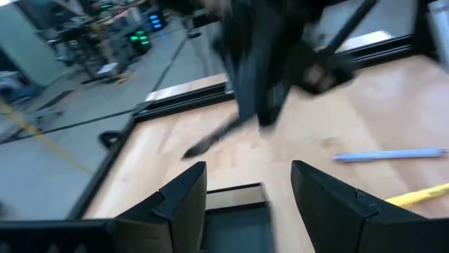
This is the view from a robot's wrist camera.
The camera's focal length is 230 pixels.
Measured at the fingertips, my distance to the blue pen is 13.2 in.
